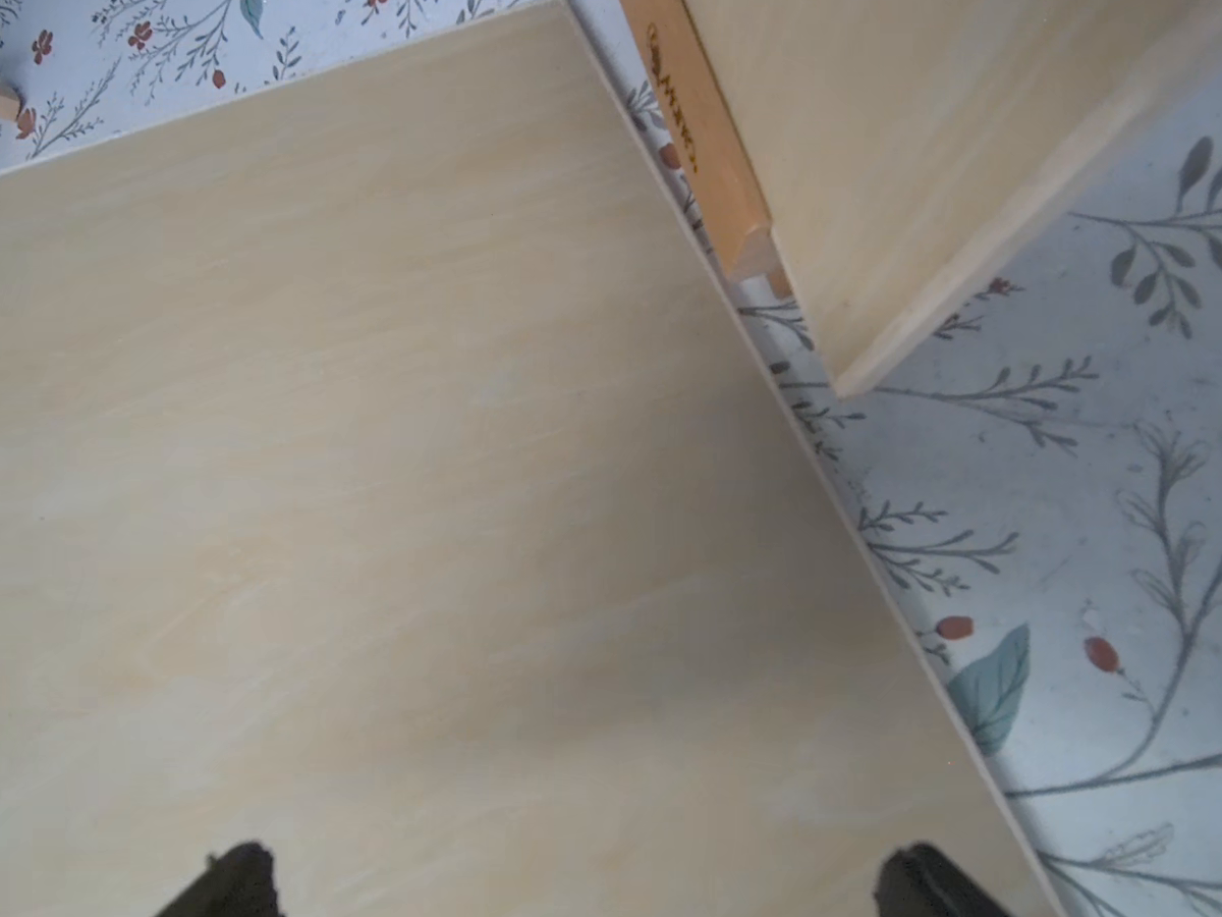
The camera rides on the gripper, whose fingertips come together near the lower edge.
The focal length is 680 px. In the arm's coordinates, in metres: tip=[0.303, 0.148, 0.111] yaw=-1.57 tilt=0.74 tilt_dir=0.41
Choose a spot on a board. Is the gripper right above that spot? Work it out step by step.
Board: at (228, 481)
Spot straight below the gripper: (710, 775)
Gap right in the image ≈ -0.132 m
Gap up in the image ≈ 0.074 m
Image right, in the arm's axes = (cos(yaw), sin(yaw)) = (cos(-1.57), sin(-1.57)) = (0.001, -1.000)
Image up, in the arm's axes = (-sin(yaw), cos(yaw)) = (1.000, 0.001)
Move = gap right · image right + gap up · image up = -0.132 · (0.001, -1.000) + 0.074 · (1.000, 0.001) = (0.074, 0.132) m
Target = tip + move = (0.303, 0.148) + (0.074, 0.132) = (0.377, 0.280) m
Length of the move = √(0.074² + 0.132²) = 0.151 m
Lined up (within 0.02 m)? 0.151 ≥ 0.02, so no
